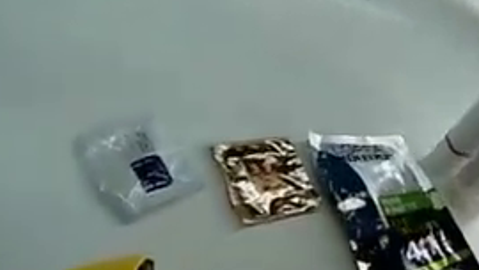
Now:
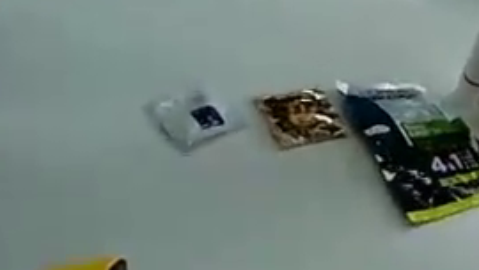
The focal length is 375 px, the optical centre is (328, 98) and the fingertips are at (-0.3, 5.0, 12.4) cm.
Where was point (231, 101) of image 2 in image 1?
[183, 150]
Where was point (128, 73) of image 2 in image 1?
[57, 85]
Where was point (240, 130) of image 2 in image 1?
[192, 194]
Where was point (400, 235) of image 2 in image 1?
out of view
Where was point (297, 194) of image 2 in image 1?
out of view
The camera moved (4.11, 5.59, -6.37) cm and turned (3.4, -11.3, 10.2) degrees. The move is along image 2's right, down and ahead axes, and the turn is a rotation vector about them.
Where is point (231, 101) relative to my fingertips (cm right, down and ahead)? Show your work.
In image 1: (183, 150)
Lens distortion: small
Without the rotation = (183, 150) rotated by (-3.4, 11.3, -10.2) degrees = (274, 187)
Shift in y = 187 - 101 = 86 px
Pixels from centre = 187 - 98 = 89 px
Depth = (focal length * move down - pixels from centre * move ahead) / shift = (375 * 5.59 - 89 * (-6.37)) / 86 = (2096.25 - (-566.93)) / 86 = 2663.18 / 86 = 31.0 cm
Right of the camera ~ -8.2 cm
Down from the camera ~ 0.3 cm
Offset = (right, down, depth) - fingertips = (-8.2, 0.3, 31.0) - (-0.3, 5.0, 12.4) = (-7.9, -4.7, 18.6) cm
Between the fingers? no
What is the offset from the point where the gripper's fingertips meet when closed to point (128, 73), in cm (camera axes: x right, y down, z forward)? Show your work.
In image 1: (57, 85)
Lens distortion: too large to triangulate
Depth by eye ~ 30.6 cm
Right of the camera ~ -18.1 cm
Down from the camera ~ -2.2 cm
Offset = (right, down, depth) - fingertips = (-18.1, -2.2, 30.6) - (-0.3, 5.0, 12.4) = (-17.8, -7.2, 18.2) cm
Between the fingers? no
